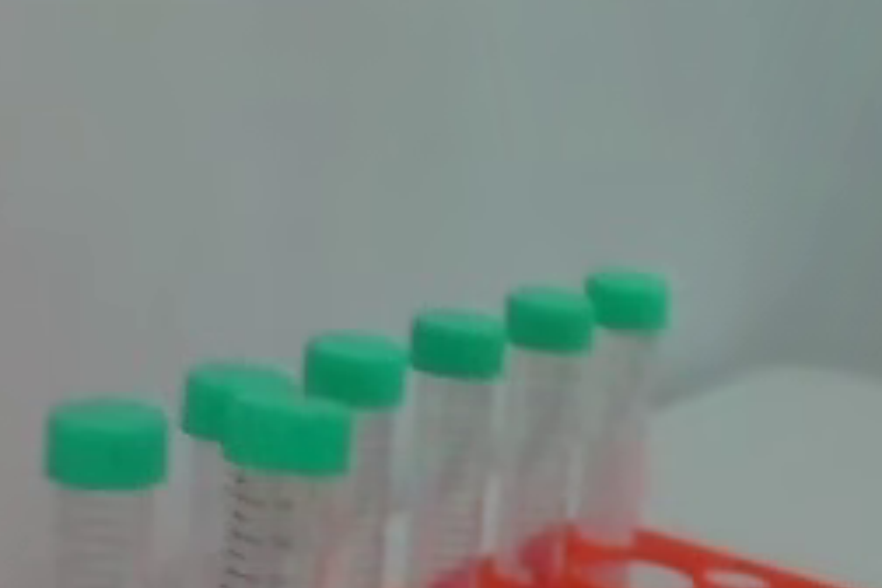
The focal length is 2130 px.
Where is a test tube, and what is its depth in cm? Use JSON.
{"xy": [628, 299], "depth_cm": 49.3}
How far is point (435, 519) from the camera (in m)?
0.45
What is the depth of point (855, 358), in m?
0.98
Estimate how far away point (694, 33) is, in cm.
79.5
